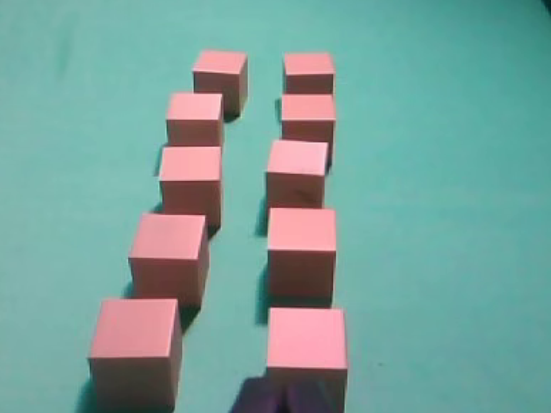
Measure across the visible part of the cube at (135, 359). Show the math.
Physical span ~ 4.0 cm
Opposite edges: (135, 299), (135, 406)
Span in pixels = 406 - 299 = 107 px
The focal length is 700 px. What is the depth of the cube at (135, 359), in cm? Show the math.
Distance = focal length * physical span / span in pixels = 700 * 4.0 / 107 = 26.2 cm
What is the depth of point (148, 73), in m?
0.505
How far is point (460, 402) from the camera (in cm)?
27.2
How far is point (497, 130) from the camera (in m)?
0.454
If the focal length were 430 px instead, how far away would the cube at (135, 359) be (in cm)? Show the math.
Distance = focal length * physical span / span in pixels = 430 * 4.0 / 107 = 16.1 cm
